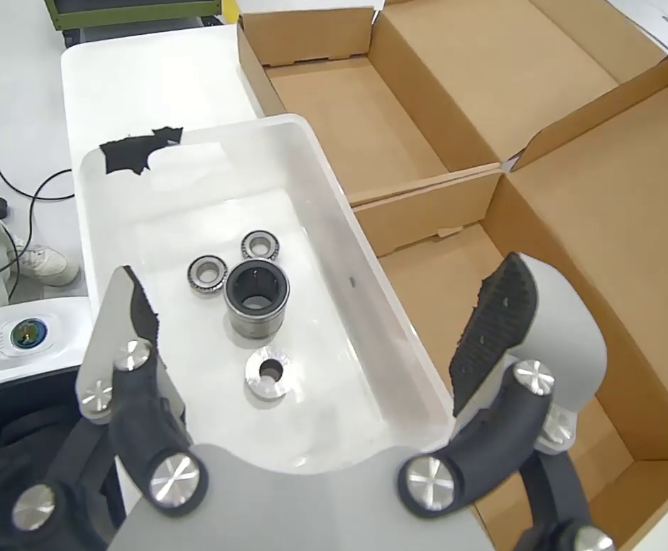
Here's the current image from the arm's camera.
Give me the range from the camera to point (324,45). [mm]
466mm.
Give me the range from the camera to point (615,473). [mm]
320mm.
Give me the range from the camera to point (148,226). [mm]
339mm.
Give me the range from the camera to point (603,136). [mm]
333mm.
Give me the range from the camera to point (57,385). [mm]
503mm.
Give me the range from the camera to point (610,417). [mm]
338mm.
